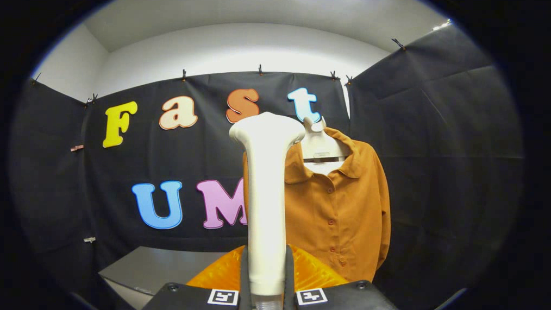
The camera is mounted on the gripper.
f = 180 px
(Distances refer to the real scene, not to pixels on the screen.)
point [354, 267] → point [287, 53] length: 157.3 centimeters.
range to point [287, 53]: 122.3 centimeters.
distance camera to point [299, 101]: 115.1 centimeters.
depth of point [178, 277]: 33.1 centimeters.
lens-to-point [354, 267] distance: 38.8 centimeters.
